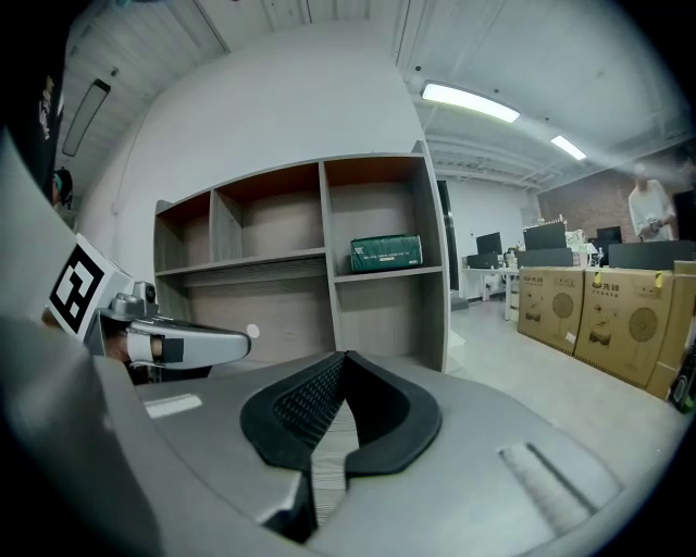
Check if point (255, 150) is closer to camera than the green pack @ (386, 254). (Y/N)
N
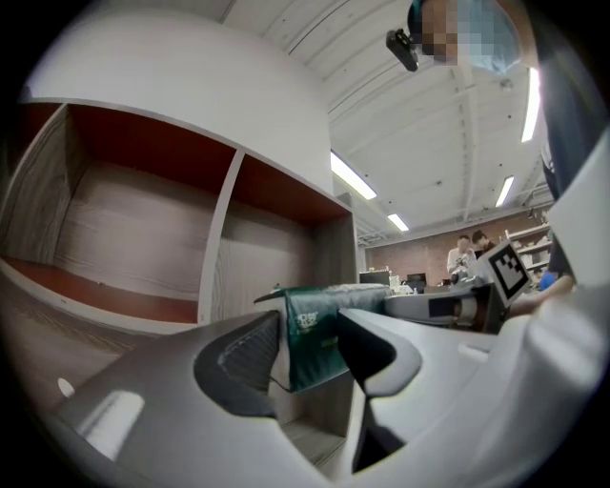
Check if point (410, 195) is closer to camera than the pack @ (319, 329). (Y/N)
N
